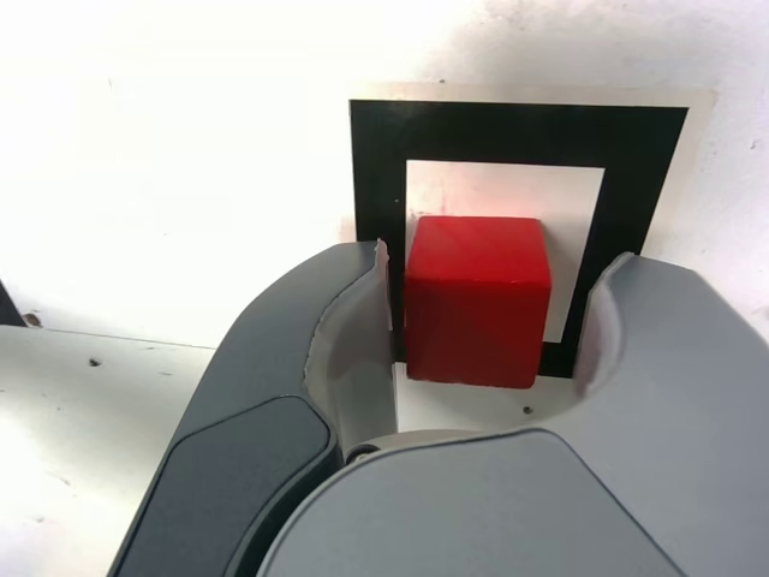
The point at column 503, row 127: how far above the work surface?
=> about 0.0cm
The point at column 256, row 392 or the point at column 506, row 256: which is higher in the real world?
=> the point at column 256, row 392
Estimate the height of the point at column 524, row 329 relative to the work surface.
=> about 4.5cm
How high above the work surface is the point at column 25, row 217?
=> about 0.0cm
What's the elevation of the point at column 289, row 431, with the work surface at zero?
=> about 10.6cm
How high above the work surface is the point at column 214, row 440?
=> about 10.8cm
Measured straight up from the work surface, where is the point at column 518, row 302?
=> about 4.3cm
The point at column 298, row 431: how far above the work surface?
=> about 10.6cm
